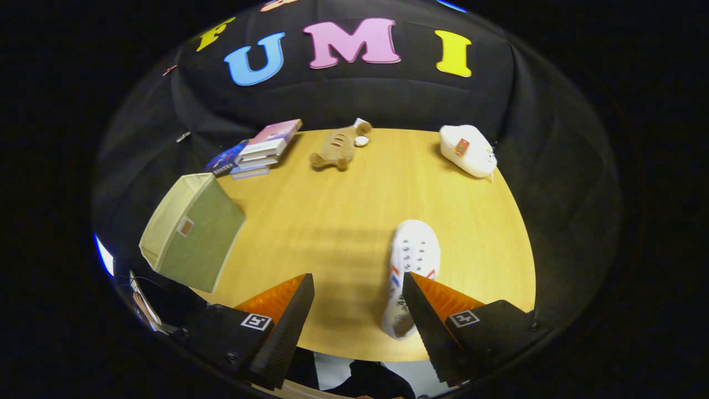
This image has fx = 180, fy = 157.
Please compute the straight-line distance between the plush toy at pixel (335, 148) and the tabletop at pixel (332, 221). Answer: About 0.248 meters
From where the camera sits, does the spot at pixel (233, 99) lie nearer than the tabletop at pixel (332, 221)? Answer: No
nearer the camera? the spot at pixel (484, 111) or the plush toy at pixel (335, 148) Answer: The plush toy at pixel (335, 148)
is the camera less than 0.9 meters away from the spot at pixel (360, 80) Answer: Yes
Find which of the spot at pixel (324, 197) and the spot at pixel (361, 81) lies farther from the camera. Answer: The spot at pixel (361, 81)
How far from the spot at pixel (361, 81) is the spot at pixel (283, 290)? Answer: About 0.783 meters
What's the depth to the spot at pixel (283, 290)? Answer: About 0.108 meters
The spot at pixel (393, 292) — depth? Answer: About 0.223 meters
